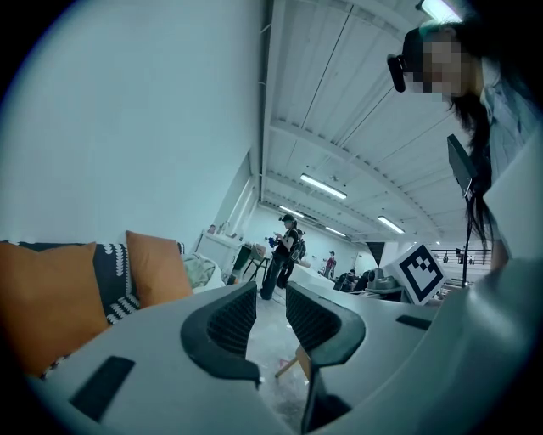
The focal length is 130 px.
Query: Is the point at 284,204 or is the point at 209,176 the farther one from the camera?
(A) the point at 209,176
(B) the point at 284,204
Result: B
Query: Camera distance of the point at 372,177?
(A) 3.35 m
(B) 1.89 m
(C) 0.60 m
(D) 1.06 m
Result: B
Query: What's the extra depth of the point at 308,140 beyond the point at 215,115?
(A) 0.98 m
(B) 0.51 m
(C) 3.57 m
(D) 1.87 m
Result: A
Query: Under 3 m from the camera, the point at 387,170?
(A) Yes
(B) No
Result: A
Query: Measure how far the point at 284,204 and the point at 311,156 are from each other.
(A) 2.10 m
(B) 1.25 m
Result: A
